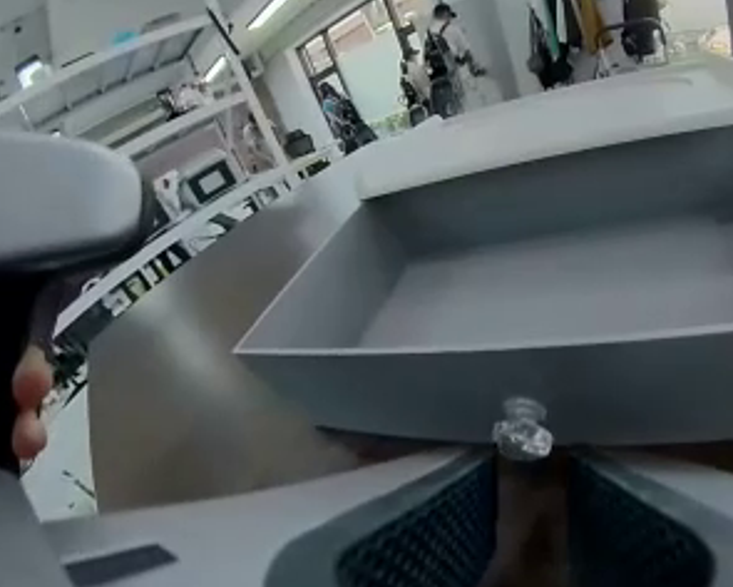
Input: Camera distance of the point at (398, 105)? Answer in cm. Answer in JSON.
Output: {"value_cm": 547.4}
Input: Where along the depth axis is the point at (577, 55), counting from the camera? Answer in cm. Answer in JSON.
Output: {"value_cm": 287.3}
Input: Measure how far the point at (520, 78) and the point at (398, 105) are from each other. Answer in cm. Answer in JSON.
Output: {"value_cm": 223.6}
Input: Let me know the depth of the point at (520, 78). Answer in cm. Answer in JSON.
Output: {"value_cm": 366.7}
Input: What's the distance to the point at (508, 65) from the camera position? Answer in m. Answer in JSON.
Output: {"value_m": 3.618}
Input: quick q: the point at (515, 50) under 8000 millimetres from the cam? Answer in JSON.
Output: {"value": true}
